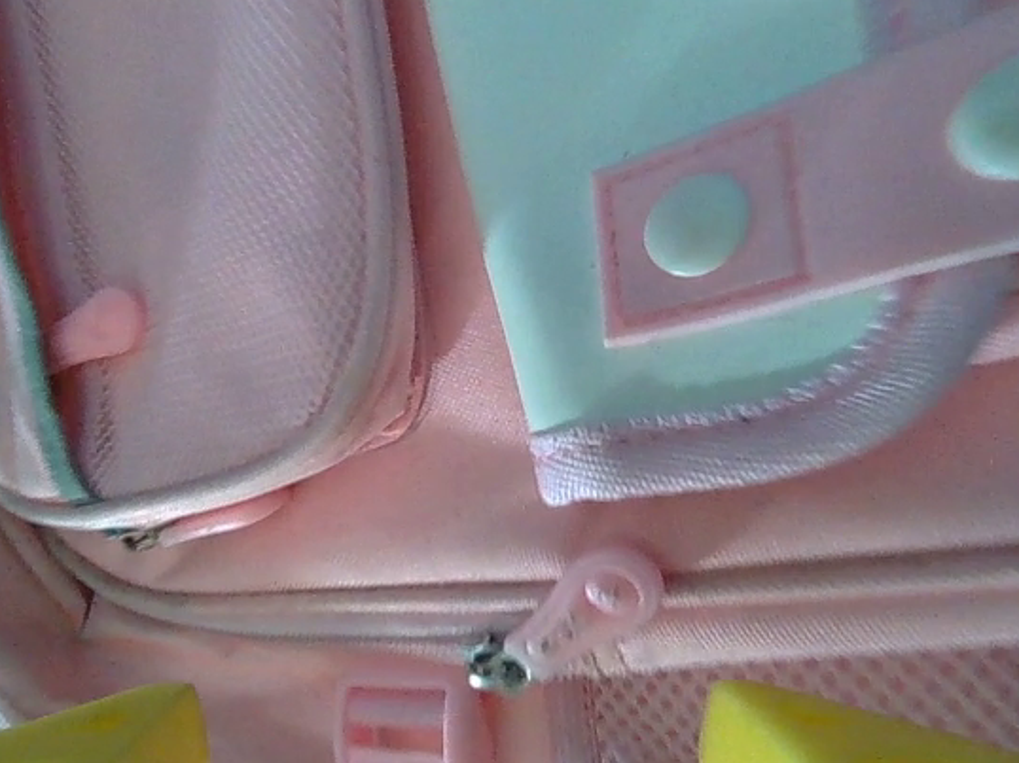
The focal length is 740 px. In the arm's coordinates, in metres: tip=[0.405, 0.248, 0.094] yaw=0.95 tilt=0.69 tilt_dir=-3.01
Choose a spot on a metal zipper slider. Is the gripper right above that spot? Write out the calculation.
Metal zipper slider: pixel (608, 593)
Going straight down, the gripper lands at: (546, 660)
Gap right in the image ≈ 0.011 m
Gap up in the image ≈ 0.013 m
Image right, in the arm's axes = (cos(yaw), sin(yaw)) = (cos(0.95), sin(0.95)) = (0.582, 0.813)
Image up, in the arm's axes = (-sin(yaw), cos(yaw)) = (-0.813, 0.582)
Move = gap right × image right + gap up × image up = 0.011 × (0.582, 0.813) + 0.013 × (-0.813, 0.582) = (-0.004, 0.017) m
Target = tip + move = (0.405, 0.248) + (-0.004, 0.017) = (0.401, 0.265) m
Length of the move = √((-0.004)² + 0.017²) = 0.017 m
Lined up (within 0.02 m)? 0.017 < 0.02, so yes
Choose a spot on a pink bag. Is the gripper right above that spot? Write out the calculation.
Pink bag: pixel (199, 436)
Going straight down, the gripper lands at: (546, 660)
Gap right in the image ≈ -0.064 m
Gap up in the image ≈ 0.038 m
Image right, in the arm's axes = (cos(yaw), sin(yaw)) = (cos(0.95), sin(0.95)) = (0.582, 0.813)
Image up, in the arm's axes = (-sin(yaw), cos(yaw)) = (-0.813, 0.582)
Move = gap right × image right + gap up × image up = -0.064 × (0.582, 0.813) + 0.038 × (-0.813, 0.582) = (-0.068, -0.030) m
Target = tip + move = (0.405, 0.248) + (-0.068, -0.030) = (0.337, 0.218) m
Length of the move = √((-0.068)² + (-0.030)²) = 0.074 m
Lined up (within 0.02 m)? 0.074 ≥ 0.02, so no
